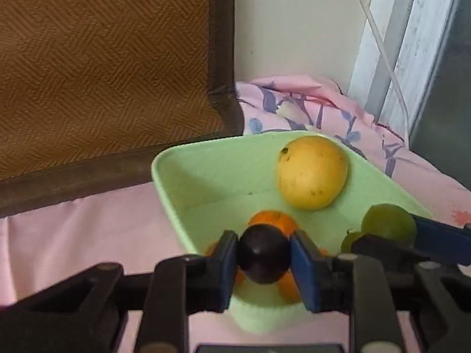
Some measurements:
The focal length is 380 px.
Fingers open to 4 cm. Is the yellow fruit near (x=311, y=167) too wide for them? Answer: Yep.
Horizontal direction for moving the yellow fruit near (x=311, y=167) to the green bowl near (x=210, y=186)? (left/right) Answer: Left.
